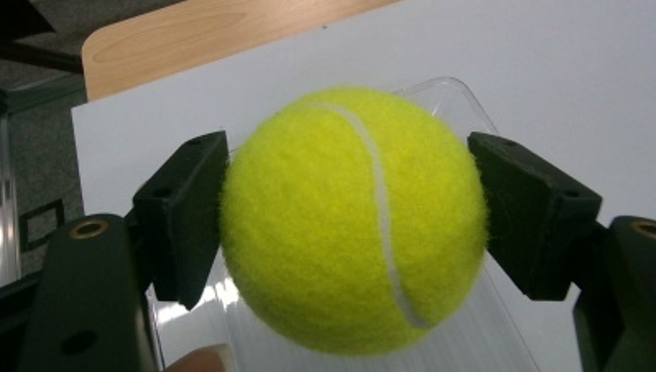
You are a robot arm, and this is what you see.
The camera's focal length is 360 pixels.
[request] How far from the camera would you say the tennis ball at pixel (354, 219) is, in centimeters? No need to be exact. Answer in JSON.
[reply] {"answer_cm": 8}
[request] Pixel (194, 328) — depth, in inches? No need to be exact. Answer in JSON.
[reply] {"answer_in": 8}
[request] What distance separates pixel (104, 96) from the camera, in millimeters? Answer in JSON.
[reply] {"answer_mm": 294}
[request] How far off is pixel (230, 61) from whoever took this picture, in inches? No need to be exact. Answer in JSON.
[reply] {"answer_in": 11}
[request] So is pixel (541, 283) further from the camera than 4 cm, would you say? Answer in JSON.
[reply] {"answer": true}
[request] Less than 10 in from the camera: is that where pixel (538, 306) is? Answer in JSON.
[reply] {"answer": true}
